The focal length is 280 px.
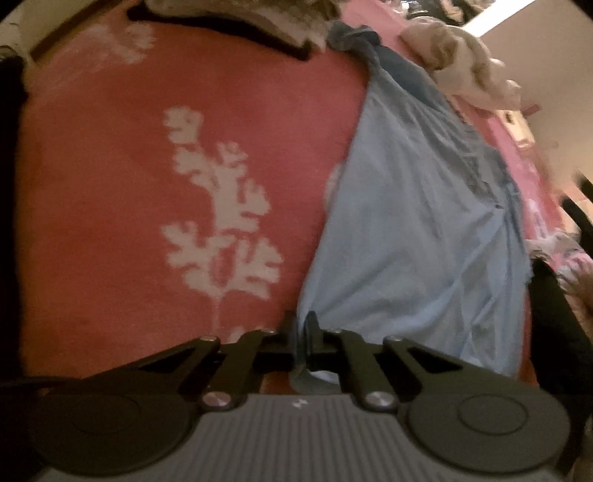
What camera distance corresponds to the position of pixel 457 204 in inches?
12.19

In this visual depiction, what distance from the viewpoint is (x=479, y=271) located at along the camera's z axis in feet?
0.982

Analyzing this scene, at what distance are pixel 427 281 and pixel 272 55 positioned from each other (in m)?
0.271

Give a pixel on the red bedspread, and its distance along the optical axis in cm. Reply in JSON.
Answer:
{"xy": [111, 208], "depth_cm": 13.5}

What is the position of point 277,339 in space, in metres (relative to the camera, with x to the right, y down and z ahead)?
(-0.008, 0.032, 0.104)

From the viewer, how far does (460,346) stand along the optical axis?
9.67 inches

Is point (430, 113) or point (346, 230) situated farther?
point (430, 113)

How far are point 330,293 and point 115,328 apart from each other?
137 mm

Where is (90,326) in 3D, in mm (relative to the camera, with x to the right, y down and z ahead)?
(-112, 38, 116)

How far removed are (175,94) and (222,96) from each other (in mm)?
38

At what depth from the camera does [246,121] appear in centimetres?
19.4

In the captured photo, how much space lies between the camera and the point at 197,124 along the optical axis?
0.569 ft

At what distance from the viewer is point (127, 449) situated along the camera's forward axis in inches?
1.48

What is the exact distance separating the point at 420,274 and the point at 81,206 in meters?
0.266

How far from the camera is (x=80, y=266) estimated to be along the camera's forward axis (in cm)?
12.0

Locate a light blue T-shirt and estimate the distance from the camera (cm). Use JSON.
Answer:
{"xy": [415, 237], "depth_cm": 24.4}

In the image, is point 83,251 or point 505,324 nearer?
point 83,251

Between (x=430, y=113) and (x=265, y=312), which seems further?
(x=430, y=113)

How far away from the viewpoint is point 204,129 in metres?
0.176
